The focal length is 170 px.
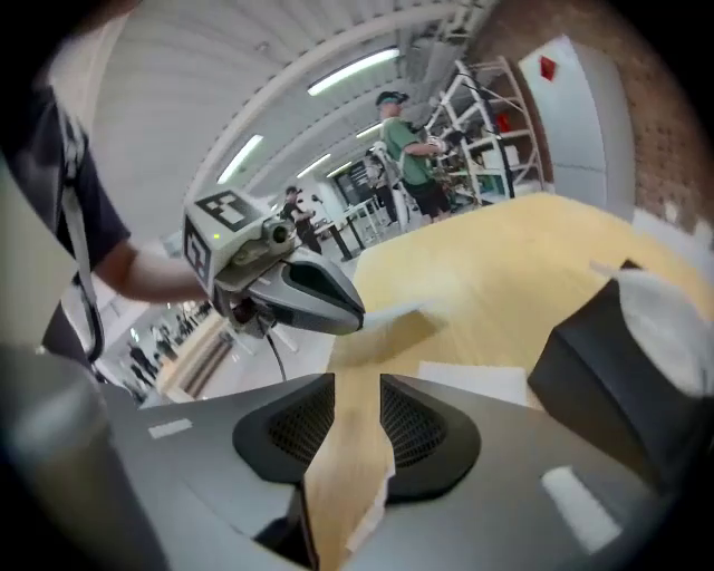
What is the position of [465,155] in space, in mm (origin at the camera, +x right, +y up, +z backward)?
(1629, 2025, -1873)

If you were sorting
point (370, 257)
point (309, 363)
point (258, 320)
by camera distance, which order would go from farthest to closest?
point (309, 363), point (370, 257), point (258, 320)

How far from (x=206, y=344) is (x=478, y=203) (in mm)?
3767

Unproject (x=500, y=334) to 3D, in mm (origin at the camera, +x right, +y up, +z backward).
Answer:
(141, -42, -134)

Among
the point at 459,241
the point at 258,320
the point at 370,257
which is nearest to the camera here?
the point at 258,320

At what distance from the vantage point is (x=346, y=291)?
0.537ft

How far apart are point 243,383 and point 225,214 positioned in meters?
2.204

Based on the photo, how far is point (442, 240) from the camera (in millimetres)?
345

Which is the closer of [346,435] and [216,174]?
[346,435]

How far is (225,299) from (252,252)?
0.158 feet

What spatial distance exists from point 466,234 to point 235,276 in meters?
0.400

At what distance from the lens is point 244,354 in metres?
2.150

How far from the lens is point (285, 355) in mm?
1659

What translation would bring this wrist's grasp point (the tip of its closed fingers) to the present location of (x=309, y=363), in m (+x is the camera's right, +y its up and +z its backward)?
(-0.403, -0.577, -1.284)

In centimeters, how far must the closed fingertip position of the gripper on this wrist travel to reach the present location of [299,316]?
6.0

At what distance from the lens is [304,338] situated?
1.749 m

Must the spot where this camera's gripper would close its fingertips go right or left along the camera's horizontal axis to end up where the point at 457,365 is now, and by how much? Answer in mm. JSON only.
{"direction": "right", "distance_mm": 101}

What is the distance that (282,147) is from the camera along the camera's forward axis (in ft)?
9.906

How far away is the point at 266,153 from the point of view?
2.872 metres

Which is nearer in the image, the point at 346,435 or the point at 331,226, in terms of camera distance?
the point at 346,435

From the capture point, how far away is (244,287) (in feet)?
0.411

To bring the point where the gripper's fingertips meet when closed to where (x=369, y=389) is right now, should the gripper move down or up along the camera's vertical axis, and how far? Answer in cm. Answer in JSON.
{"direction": "down", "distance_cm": 5.0}

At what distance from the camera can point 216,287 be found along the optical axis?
0.121 m

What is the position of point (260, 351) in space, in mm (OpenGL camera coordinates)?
(-1248, -792, -1968)

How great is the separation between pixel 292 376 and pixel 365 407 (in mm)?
1472

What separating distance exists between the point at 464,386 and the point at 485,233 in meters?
0.306
